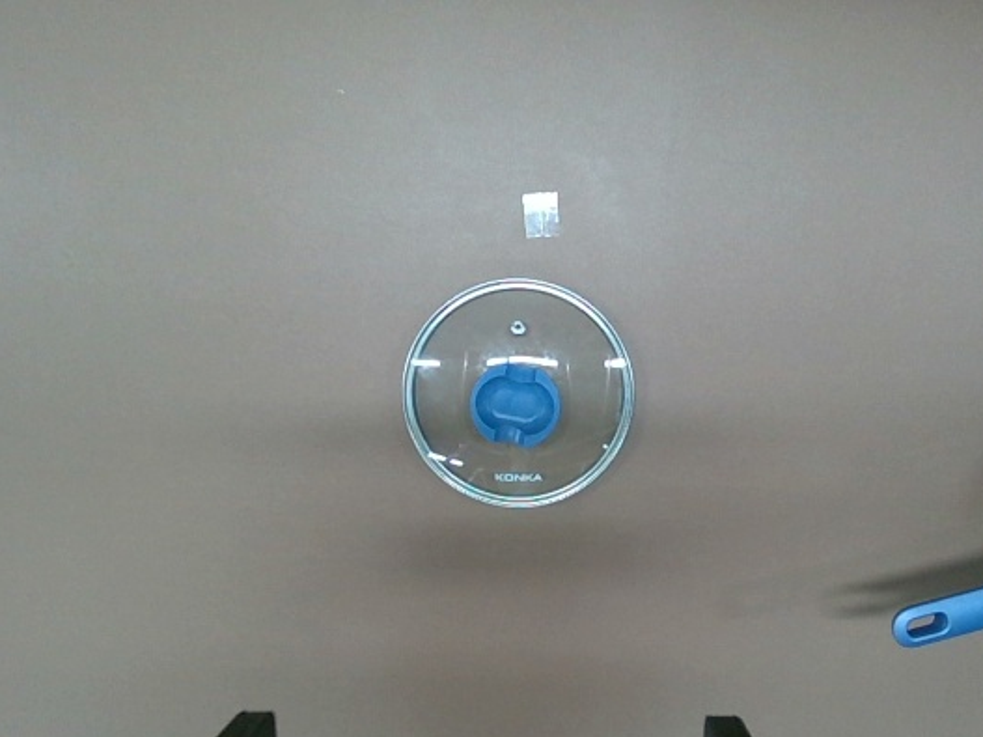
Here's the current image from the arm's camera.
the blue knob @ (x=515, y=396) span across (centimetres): 5.9
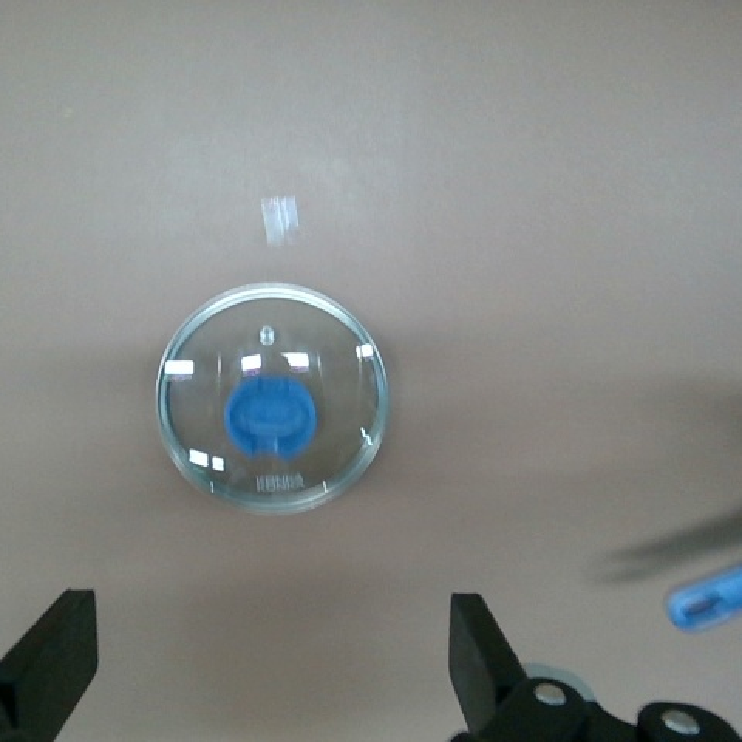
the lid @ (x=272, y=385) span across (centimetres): 16.8
